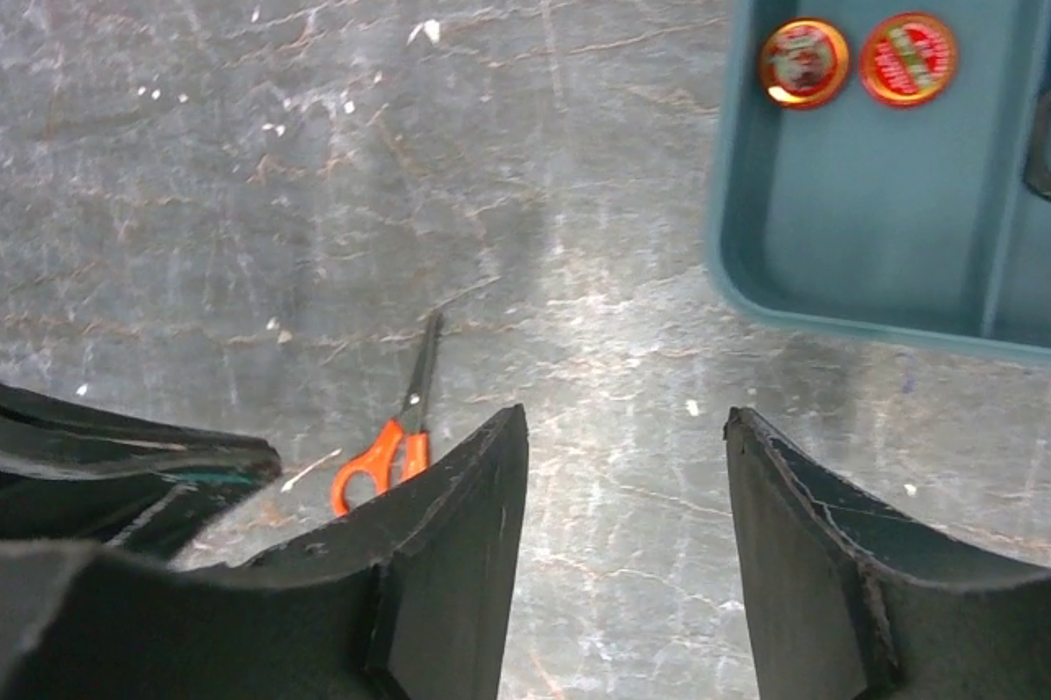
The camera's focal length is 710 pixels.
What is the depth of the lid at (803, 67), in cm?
20.5
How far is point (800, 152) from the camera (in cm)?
21.7
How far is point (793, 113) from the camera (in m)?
0.216
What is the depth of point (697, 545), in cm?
23.9
